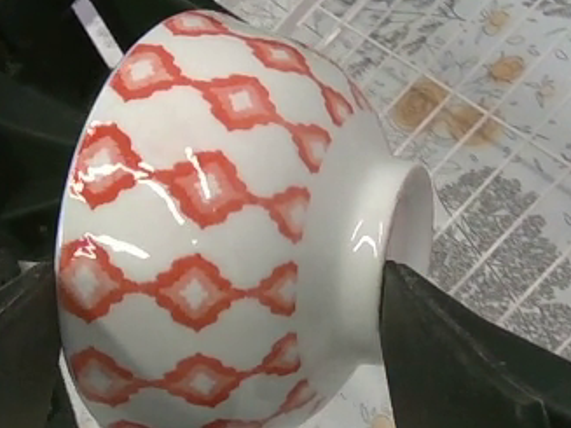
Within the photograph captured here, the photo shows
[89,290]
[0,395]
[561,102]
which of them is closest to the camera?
[0,395]

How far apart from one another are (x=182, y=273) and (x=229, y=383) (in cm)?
2.6

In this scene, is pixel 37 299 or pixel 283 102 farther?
pixel 283 102

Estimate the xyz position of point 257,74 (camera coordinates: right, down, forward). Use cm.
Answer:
(-0.6, -3.0, 14.7)

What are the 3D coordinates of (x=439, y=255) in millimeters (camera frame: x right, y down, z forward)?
(87, 24, 401)

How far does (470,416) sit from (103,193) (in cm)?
7.8

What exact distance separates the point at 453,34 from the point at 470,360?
1.272 ft

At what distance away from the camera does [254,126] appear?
13.9 centimetres

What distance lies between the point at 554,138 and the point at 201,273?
31.0 centimetres

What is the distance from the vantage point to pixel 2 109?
0.181m

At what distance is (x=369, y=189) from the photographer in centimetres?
14.7

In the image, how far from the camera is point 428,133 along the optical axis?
0.434m

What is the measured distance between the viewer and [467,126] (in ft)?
1.381

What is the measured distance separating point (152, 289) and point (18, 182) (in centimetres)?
10.0

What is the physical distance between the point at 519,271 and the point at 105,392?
281 millimetres

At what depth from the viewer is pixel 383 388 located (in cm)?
38.9

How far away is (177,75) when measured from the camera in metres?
0.143

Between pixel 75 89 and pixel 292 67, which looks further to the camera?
pixel 75 89

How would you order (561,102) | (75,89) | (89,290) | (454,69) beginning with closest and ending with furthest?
(89,290) → (75,89) → (561,102) → (454,69)

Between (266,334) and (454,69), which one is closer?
(266,334)

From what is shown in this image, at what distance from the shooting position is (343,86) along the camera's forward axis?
0.518ft

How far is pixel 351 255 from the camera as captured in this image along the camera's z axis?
14.3 centimetres

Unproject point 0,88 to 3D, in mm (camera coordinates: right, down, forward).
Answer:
(-79, -35, 184)
